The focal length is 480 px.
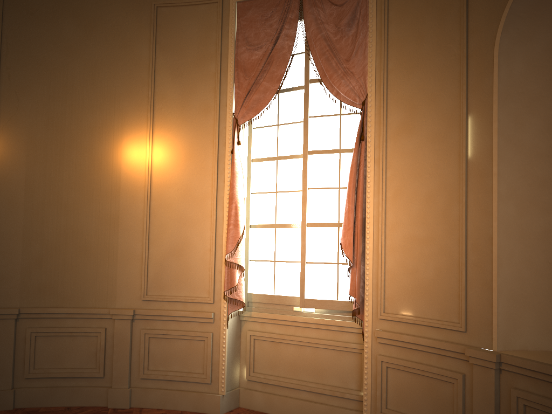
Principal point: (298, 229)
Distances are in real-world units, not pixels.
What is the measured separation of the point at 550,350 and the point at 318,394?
1.93 m

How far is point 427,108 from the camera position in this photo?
10.9 ft

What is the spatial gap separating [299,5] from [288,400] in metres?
3.43

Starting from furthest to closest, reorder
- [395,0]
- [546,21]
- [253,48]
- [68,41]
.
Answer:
[68,41]
[253,48]
[395,0]
[546,21]

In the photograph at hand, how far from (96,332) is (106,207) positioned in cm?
115

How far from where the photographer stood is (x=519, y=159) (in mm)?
2908

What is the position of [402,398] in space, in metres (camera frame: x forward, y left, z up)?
(3.35, -0.74, -1.19)

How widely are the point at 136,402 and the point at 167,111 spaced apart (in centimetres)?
269

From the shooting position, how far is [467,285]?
3007 millimetres

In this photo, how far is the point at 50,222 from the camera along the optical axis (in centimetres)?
441

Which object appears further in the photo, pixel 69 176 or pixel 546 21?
pixel 69 176

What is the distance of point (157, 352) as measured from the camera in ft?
14.4

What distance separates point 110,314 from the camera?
434cm

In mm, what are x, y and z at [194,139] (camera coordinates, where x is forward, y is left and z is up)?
(4424, 960, 825)

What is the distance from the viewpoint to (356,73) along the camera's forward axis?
149 inches

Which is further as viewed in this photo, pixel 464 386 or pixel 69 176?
pixel 69 176

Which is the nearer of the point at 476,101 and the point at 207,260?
the point at 476,101

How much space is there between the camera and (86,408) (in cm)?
430

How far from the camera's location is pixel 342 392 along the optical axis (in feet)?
12.9

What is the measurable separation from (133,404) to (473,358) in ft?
10.0

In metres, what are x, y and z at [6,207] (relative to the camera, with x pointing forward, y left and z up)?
(4.33, 2.64, 0.19)

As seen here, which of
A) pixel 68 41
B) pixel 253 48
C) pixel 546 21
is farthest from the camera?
pixel 68 41

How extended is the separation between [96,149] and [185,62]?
116 cm
